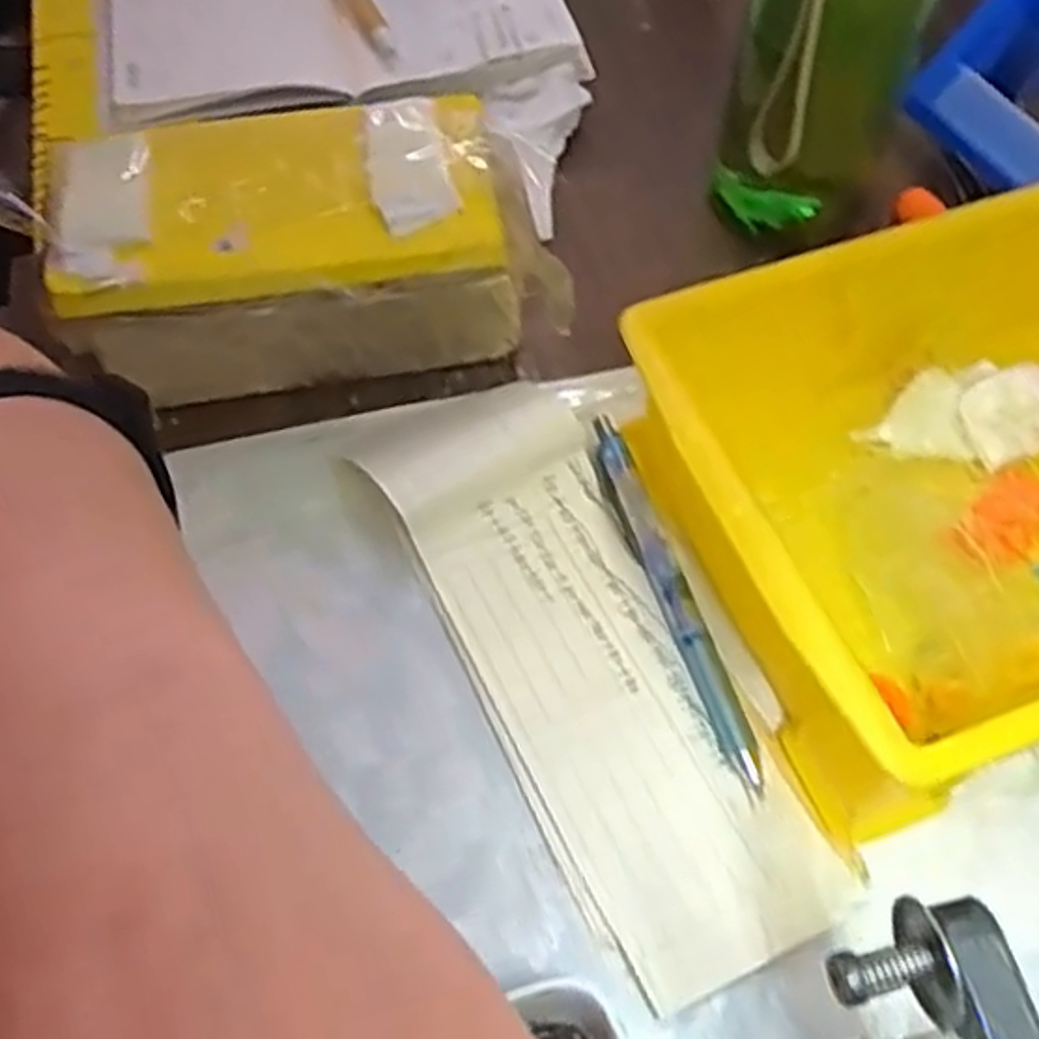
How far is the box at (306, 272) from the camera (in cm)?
42.9
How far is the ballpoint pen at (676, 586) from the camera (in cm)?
38.9
